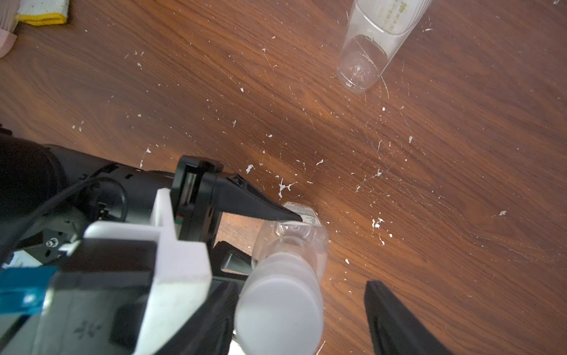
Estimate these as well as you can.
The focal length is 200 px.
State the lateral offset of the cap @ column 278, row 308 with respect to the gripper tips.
Left: 0.7 cm.
